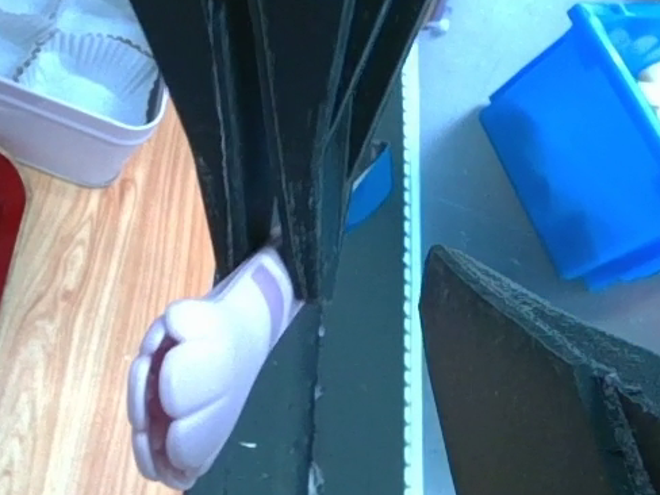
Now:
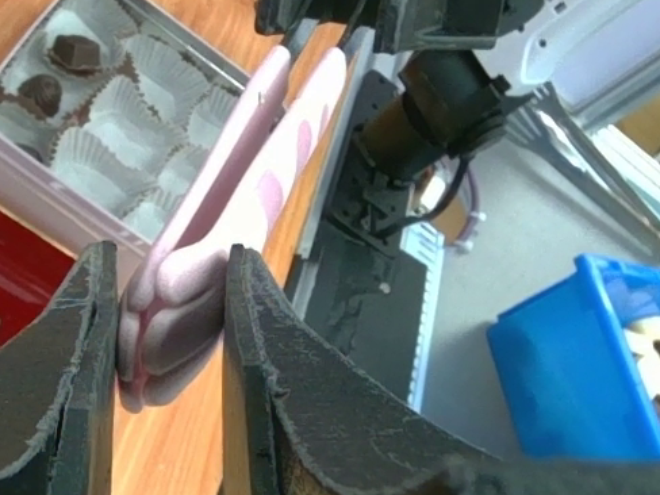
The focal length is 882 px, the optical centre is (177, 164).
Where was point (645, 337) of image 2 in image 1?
[658, 85]
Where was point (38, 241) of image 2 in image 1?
out of view
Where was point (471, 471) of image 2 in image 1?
on the gripper
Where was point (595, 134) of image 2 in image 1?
out of view
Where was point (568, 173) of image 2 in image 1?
out of view
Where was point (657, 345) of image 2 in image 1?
out of view
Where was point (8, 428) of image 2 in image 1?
on the gripper
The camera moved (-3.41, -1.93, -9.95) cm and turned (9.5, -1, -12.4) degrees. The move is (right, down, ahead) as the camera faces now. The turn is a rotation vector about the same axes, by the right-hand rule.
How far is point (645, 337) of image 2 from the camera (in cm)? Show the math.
In image 1: (658, 85)
Lens distortion: small
Without the rotation = (658, 85) rotated by (-9.5, 1, 12.4) degrees = (672, 339)
Parallax in x = 672 - 645 = 27 px
Pixels from centre = 672 - 177 = 495 px
Depth = (focal length * move right - pixels from centre * move ahead) / parallax = (882 * (-3.41) - 495 * (-9.95)) / 27 = (-3007.62 - (-4925.25)) / 27 = 1917.63 / 27 = 71.0 cm
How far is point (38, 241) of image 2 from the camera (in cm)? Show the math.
In image 1: out of view, so can't triangulate
Estimated depth ~ 51.6 cm
